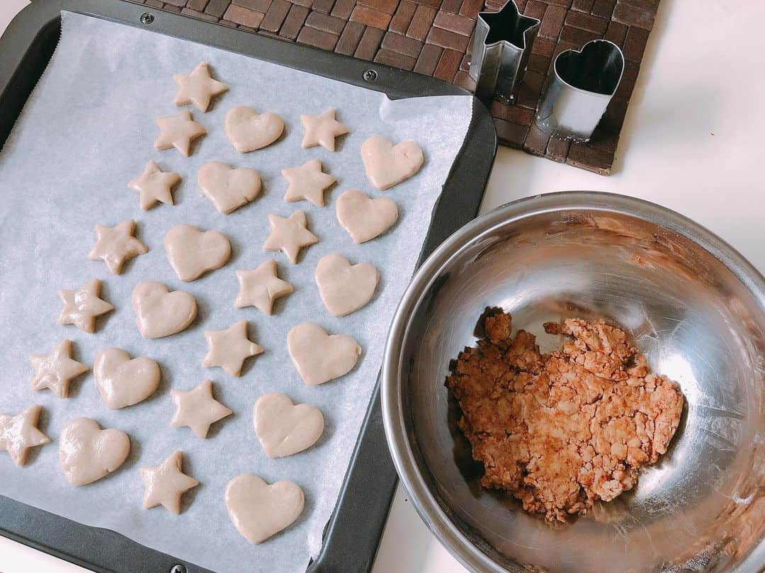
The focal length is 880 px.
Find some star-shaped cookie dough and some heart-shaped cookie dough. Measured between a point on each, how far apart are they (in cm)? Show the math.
Star-shaped cookie dough: pixel (229, 348), depth: about 43.3 cm
Heart-shaped cookie dough: pixel (261, 506), depth: about 40.7 cm
Gap across the image: about 7.3 cm
Depth gap = 43.3 - 40.7 = 2.6 cm
Distance = sqrt(gap across the image^2 + depth gap^2) = sqrt(7.3^2 + 2.6^2) = 7.7 cm
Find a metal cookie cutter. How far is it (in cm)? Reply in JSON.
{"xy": [581, 90], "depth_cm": 43.1}
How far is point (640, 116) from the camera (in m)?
0.471
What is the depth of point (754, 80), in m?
0.476
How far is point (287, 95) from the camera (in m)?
0.484
